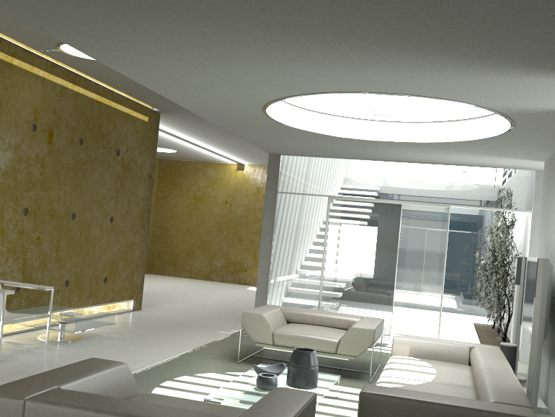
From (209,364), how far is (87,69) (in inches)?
157

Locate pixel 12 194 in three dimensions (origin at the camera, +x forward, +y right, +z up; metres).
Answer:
(7.29, -3.02, 0.16)

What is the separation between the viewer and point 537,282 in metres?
5.49

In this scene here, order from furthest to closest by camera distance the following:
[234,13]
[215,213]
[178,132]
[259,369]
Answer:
1. [215,213]
2. [178,132]
3. [259,369]
4. [234,13]

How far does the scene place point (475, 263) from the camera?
49.0 ft

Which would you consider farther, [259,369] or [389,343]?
[389,343]

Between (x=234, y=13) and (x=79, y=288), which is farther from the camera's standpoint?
(x=79, y=288)

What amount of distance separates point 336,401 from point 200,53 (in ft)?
10.8

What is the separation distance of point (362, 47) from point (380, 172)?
5531mm

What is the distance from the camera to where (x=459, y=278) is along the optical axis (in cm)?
1500

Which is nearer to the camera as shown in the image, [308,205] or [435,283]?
[435,283]

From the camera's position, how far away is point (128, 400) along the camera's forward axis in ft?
10.2

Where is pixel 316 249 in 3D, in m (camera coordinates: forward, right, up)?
(9.70, 0.58, -0.63)

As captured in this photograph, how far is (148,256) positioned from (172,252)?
2.36 ft

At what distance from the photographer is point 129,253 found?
1008cm

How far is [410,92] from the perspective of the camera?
5.18m

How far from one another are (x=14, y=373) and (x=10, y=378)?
19cm

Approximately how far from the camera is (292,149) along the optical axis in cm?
927

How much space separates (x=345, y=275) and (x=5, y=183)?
4.87m

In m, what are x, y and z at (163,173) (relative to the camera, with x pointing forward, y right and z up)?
(18.22, -3.23, 0.99)

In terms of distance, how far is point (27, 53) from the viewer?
7.36m

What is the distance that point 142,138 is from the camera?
1022 centimetres

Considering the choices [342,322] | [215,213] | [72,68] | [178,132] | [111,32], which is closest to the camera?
[111,32]
